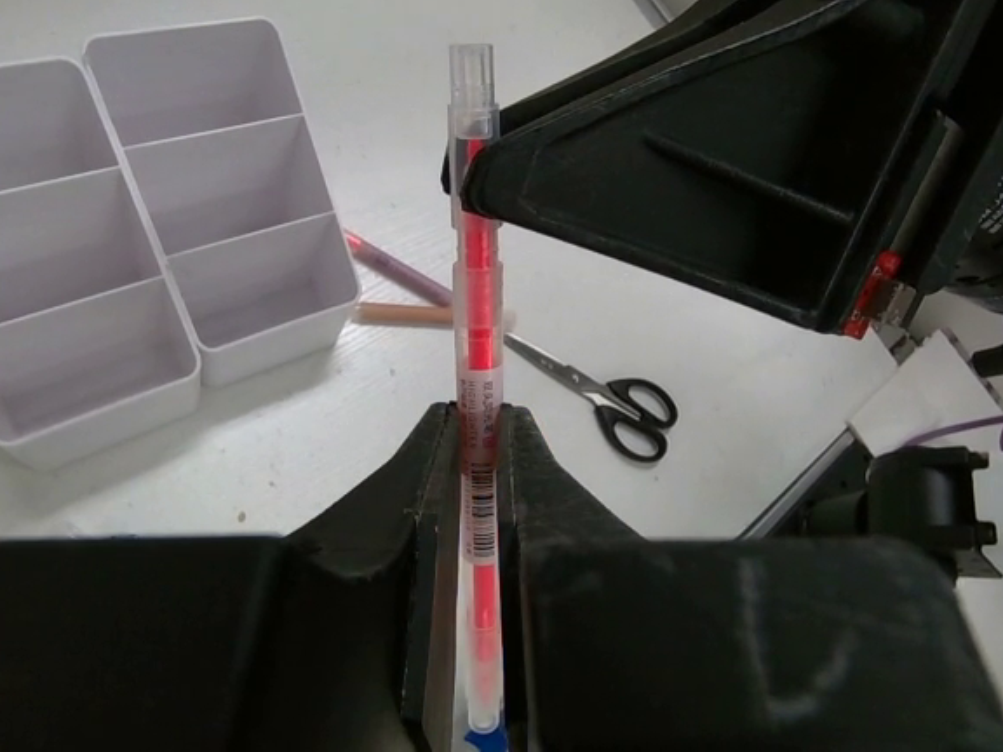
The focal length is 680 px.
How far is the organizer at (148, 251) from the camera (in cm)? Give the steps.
Physical span ≈ 18.6 cm
Edge pixels: (68, 61), (183, 415)
Apparent span = √((183 − 68)² + (415 − 61)²) = 372 px
Distance from the camera = focal length × physical span ÷ apparent span = 680 × 18.6 ÷ 372 = 34.0 cm
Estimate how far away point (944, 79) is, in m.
0.134
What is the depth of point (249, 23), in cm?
35.2
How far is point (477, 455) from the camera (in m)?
0.139
